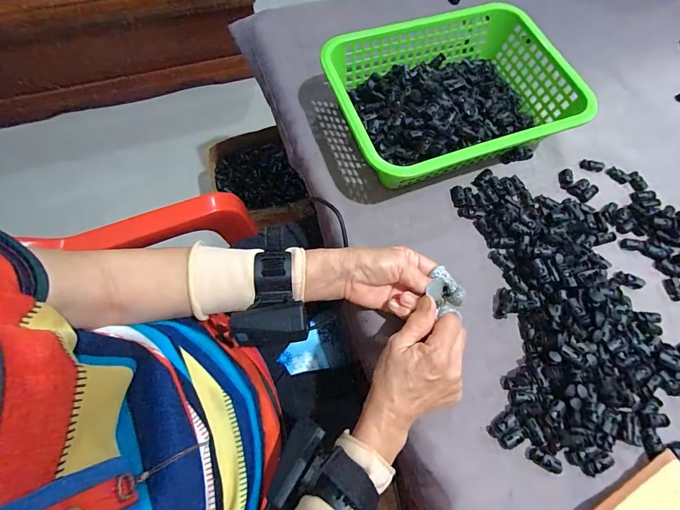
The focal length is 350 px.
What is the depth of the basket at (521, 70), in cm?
46.6
